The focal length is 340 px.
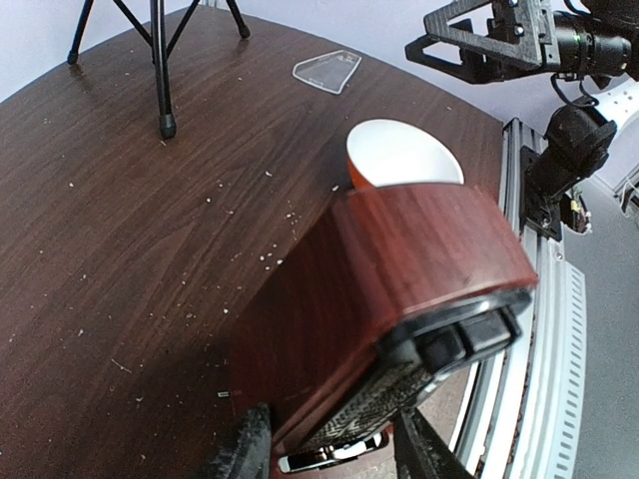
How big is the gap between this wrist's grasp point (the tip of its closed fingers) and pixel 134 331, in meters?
0.186

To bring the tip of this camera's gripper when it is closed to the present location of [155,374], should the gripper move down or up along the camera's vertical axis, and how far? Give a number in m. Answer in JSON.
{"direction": "down", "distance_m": 0.034}

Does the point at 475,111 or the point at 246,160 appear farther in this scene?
the point at 475,111

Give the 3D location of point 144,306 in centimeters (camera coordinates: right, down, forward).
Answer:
(-13.9, 4.3, 22.4)

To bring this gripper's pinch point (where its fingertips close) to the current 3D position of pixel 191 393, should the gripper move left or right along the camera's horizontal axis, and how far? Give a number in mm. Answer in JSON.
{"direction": "left", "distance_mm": 94}

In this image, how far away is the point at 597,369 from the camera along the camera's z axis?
27.7cm

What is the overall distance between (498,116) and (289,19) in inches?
18.63

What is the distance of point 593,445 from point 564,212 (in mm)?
329

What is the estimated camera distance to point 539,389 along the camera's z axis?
9.97 inches

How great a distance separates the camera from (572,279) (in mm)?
343

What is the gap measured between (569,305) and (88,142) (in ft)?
1.904

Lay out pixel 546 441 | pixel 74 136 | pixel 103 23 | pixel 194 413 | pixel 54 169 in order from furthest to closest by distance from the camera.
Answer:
1. pixel 103 23
2. pixel 74 136
3. pixel 54 169
4. pixel 546 441
5. pixel 194 413

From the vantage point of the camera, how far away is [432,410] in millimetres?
229

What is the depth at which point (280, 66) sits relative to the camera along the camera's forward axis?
457mm

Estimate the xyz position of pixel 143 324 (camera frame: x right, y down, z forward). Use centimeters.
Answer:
(-13.7, 5.5, 21.7)

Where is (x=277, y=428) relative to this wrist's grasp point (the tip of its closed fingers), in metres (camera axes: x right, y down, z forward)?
(-0.017, 0.004, 0.002)

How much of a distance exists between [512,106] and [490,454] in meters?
0.596

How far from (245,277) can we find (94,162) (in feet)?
0.706

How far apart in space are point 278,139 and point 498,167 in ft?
1.029

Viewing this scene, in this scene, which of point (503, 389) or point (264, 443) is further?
point (503, 389)

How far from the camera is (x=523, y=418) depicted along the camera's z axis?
236 millimetres

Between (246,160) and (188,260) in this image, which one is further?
(246,160)

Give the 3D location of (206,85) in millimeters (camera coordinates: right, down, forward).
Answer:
(-165, -220, 393)

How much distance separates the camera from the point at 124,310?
21.8 cm

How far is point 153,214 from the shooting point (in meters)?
0.269

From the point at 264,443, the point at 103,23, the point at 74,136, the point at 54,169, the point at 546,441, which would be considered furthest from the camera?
the point at 103,23

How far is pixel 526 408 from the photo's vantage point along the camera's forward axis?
241 mm
